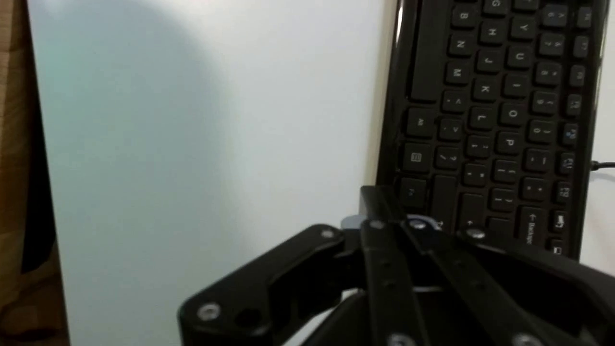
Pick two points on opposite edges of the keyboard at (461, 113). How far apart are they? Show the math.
Actual size: about 13.5 cm
Opposite edges: (386, 105), (593, 129)
Size in the image = sqrt((593 - 386)^2 + (129 - 105)^2) = 208 px
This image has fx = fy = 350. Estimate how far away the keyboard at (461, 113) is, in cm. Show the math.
Depth = focal length * actual size / size in the image = 350 * 13.5 / 208 = 22.7 cm
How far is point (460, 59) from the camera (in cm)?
23.8
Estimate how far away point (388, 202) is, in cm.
14.9
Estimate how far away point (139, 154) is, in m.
0.254
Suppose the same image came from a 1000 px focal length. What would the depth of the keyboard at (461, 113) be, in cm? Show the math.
Depth = focal length * actual size / size in the image = 1000 * 13.5 / 208 = 64.9 cm
